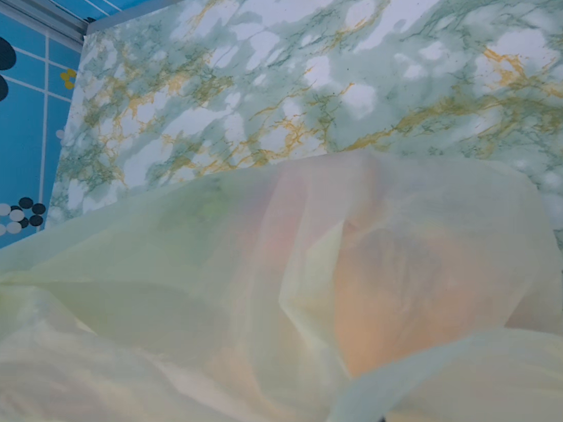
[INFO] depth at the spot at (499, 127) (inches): 8
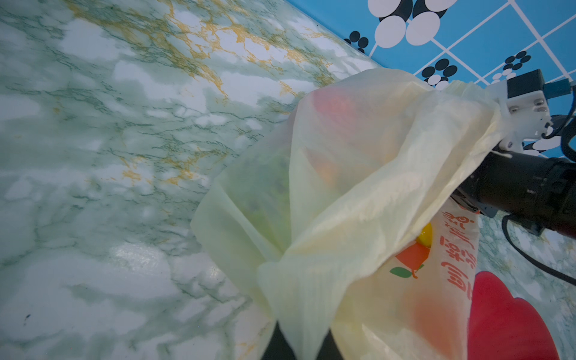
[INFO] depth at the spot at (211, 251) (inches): 7
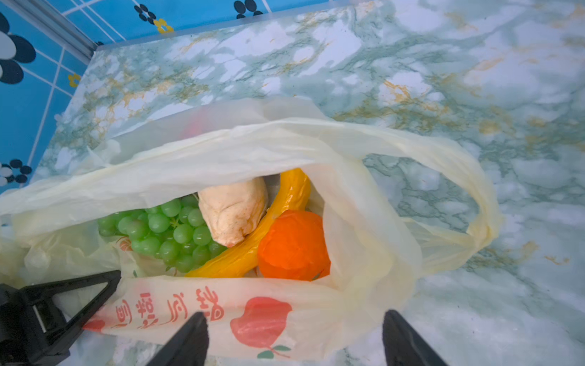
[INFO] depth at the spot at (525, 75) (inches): 9
